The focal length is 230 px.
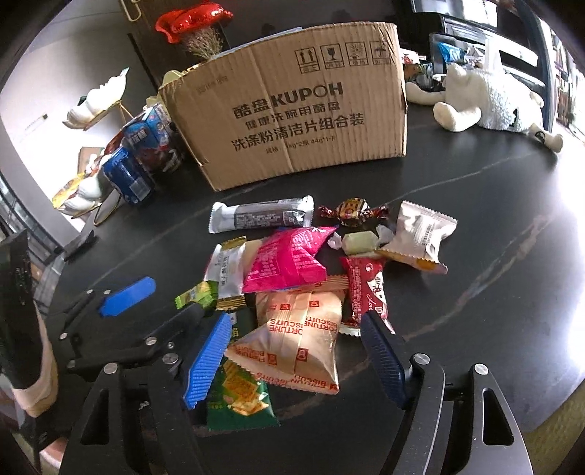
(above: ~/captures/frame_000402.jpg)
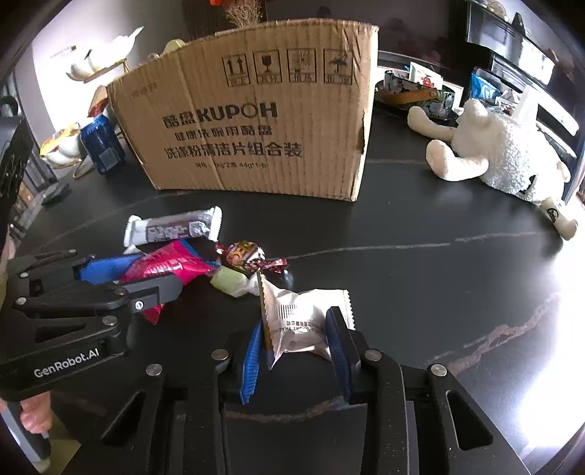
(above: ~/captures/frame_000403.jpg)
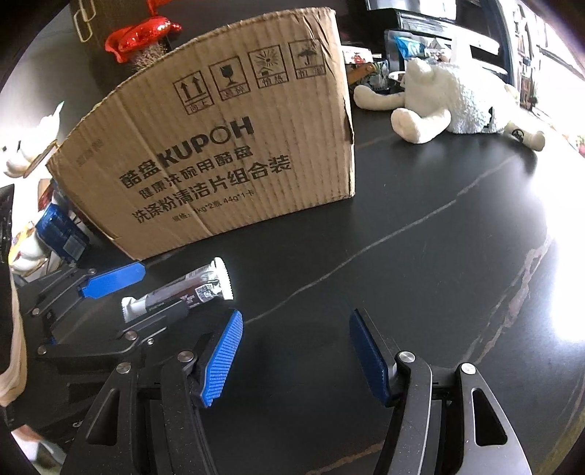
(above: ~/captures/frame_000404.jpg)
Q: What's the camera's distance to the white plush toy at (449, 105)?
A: 19.1 centimetres.
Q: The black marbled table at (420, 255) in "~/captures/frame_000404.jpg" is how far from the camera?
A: 14.2 centimetres or so.
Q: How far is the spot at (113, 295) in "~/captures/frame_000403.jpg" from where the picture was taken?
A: 8.1 centimetres.
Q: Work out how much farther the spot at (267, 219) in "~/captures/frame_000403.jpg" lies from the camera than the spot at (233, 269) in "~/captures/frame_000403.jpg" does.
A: By about 3.9 centimetres.
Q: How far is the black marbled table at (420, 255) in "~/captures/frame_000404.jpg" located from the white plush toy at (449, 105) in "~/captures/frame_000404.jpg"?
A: That's roughly 22.2 centimetres.
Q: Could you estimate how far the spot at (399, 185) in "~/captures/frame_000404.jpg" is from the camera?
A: Looks like 18.5 centimetres.
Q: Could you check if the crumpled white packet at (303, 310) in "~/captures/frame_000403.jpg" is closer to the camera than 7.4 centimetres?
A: no
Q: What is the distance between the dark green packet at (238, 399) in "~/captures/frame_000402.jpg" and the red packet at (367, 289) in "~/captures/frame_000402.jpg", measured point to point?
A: I get 10.8 centimetres.
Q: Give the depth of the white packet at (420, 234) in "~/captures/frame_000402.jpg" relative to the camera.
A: It's roughly 13.3 centimetres from the lens.
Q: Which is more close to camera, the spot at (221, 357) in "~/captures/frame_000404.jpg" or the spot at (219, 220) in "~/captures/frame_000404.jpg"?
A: the spot at (221, 357) in "~/captures/frame_000404.jpg"
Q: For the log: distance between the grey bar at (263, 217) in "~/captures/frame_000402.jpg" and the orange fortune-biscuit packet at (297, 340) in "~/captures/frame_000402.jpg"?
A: Looks like 12.5 centimetres.
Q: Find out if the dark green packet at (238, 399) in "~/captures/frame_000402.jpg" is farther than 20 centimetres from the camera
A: no
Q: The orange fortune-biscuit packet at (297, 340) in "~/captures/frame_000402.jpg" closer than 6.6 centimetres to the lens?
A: no
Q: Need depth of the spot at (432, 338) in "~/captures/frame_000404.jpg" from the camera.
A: I'd say 10.9 centimetres.
